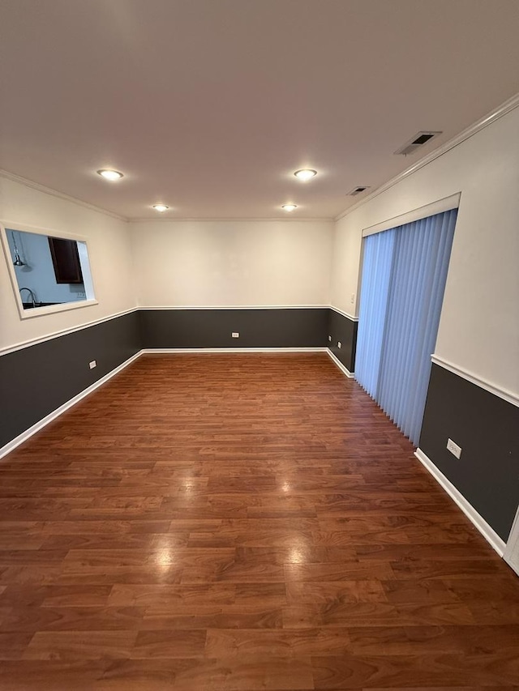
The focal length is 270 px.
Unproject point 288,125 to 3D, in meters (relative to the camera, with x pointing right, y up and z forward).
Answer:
(0.18, 1.37, 1.70)

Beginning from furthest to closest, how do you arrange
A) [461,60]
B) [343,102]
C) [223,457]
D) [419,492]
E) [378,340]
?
[378,340], [223,457], [419,492], [343,102], [461,60]

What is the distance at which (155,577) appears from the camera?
1479 millimetres

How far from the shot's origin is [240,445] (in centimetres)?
260

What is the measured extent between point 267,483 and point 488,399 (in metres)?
1.61

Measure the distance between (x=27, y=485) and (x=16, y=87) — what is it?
2.54m

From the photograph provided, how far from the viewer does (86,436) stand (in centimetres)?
276

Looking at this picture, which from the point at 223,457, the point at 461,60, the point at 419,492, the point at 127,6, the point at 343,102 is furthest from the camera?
the point at 223,457

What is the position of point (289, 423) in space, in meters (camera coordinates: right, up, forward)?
(0.32, -0.85, 2.98)

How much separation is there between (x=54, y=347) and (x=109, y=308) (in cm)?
140

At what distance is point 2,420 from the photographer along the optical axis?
8.03 feet

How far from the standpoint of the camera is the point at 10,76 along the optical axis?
4.17 ft

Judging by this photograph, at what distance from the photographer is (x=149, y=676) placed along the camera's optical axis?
1118mm

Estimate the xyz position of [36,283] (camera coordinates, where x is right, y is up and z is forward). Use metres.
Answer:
(-4.04, 1.12, 4.98)

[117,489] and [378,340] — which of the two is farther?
[378,340]

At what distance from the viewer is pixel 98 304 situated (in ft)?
13.2

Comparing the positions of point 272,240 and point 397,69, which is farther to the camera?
point 272,240

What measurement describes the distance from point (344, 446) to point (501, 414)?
4.24 ft

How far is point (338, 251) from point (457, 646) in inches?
185

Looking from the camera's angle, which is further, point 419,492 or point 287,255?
point 287,255

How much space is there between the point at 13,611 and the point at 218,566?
99 centimetres

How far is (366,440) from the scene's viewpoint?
270 cm

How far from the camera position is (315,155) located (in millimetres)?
2160
